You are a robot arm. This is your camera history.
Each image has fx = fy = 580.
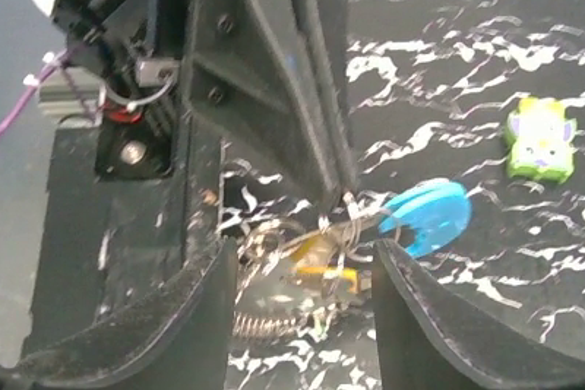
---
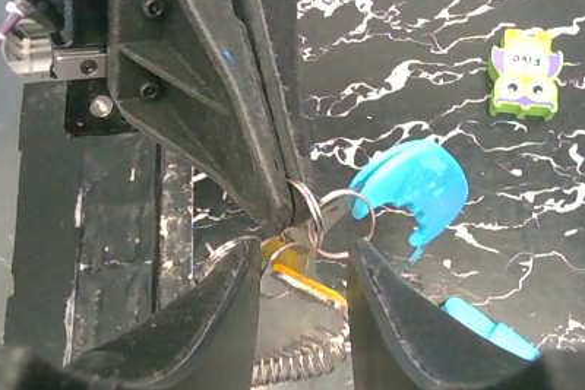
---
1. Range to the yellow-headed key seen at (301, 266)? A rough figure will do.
16 cm
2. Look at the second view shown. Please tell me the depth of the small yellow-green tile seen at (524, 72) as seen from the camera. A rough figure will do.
45 cm
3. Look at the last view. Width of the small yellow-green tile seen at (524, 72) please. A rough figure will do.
5 cm
